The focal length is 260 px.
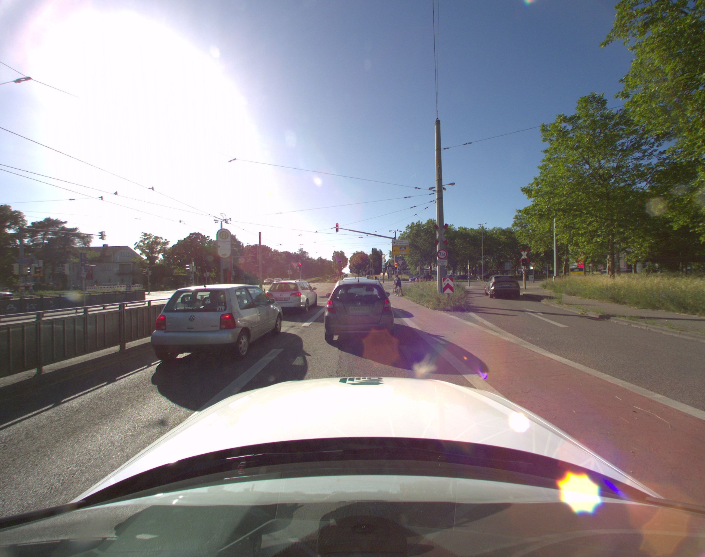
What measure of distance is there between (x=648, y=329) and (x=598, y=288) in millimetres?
8195

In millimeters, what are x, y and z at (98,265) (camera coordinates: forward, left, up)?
(64631, 63578, 2891)

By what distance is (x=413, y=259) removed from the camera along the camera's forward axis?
7911cm

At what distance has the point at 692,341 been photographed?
6079mm

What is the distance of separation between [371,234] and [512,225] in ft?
111

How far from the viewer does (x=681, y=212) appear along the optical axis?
772 inches

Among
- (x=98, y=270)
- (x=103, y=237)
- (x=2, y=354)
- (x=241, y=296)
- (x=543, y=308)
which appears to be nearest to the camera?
(x=2, y=354)

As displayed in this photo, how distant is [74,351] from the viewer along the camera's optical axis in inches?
183

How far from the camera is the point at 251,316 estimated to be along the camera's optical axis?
5.22m

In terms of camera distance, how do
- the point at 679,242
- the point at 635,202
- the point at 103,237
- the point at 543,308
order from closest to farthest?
the point at 543,308 < the point at 635,202 < the point at 103,237 < the point at 679,242

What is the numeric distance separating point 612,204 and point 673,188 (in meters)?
4.91

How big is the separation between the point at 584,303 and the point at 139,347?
56.9 feet

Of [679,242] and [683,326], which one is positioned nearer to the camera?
[683,326]

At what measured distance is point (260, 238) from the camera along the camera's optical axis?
14.4 m

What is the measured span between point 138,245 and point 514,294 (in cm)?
7668

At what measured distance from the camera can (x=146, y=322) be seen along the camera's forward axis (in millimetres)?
6249

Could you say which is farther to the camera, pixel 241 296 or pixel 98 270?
pixel 98 270

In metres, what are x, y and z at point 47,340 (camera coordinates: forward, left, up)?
(4.26, 5.01, -1.01)

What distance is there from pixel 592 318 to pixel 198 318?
40.6ft

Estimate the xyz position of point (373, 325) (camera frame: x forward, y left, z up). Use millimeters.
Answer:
(5971, -371, -1088)

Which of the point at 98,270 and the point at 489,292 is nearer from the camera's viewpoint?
the point at 489,292

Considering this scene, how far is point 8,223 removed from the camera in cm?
5945

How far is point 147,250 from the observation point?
6456 centimetres
